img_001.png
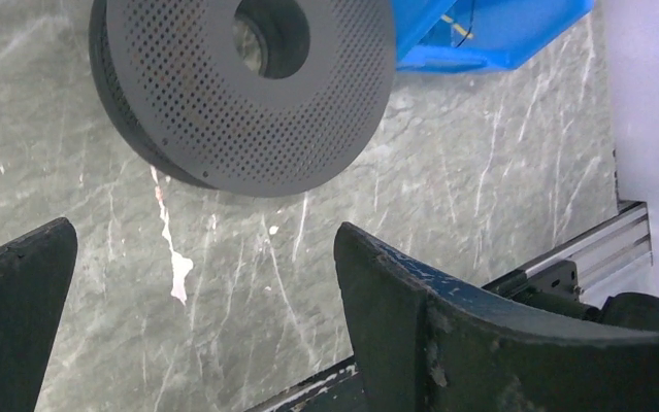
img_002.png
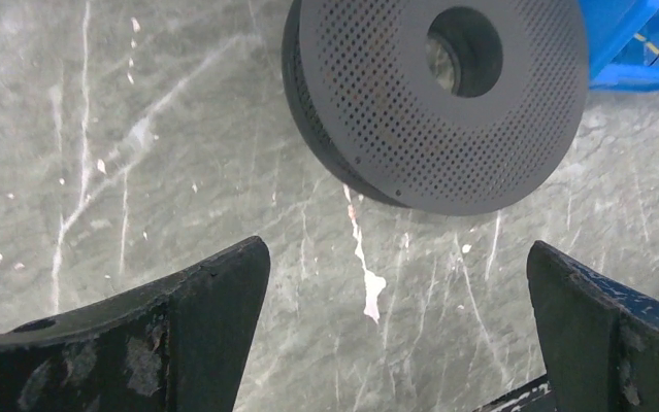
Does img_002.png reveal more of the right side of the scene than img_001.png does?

No

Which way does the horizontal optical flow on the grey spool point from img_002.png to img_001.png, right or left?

Left

